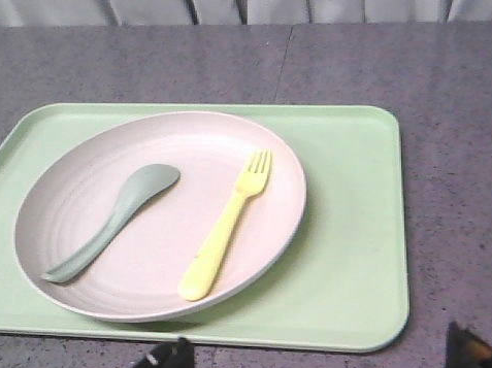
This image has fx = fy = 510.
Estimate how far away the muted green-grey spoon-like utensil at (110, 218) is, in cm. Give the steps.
True span ≈ 13.7 cm
Edges: (46, 280), (167, 165)
Span in pixels = sqrt((167 - 46)^2 + (280 - 165)^2) = 167 px
Distance = focal length * true span / span in pixels = 510 * 13.7 / 167 = 41.8 cm
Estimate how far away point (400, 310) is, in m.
0.345
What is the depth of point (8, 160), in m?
0.488
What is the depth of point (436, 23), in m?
0.623
